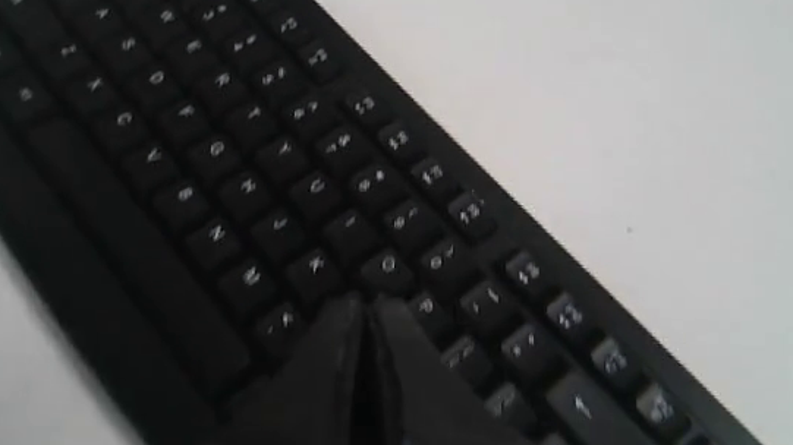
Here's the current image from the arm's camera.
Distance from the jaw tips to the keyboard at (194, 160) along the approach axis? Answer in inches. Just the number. 5
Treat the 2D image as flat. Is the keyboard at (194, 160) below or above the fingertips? above
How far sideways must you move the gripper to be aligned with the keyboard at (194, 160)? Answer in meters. 0.05 left
